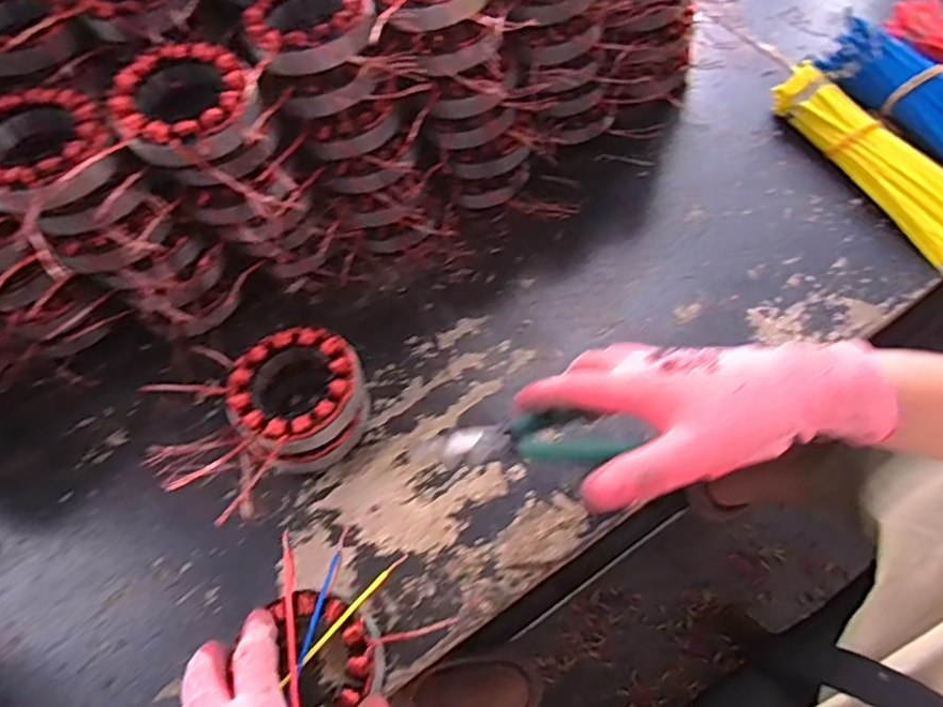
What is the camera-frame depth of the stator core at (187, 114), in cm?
39.2
